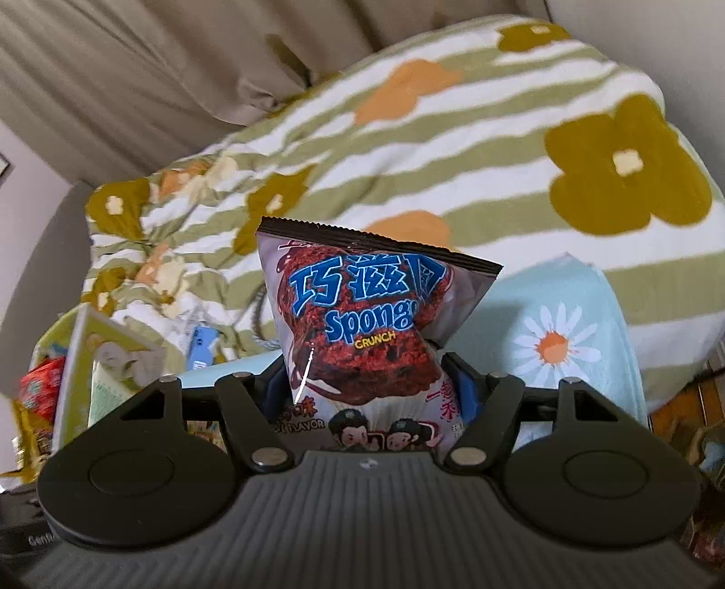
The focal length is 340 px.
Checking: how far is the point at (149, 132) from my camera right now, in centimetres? 112.5cm
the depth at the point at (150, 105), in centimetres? 101.4cm
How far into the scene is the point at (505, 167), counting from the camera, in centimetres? 46.5cm
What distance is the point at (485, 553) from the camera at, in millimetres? 34mm
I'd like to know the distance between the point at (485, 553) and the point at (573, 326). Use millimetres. 168mm
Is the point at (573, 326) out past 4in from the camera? Yep
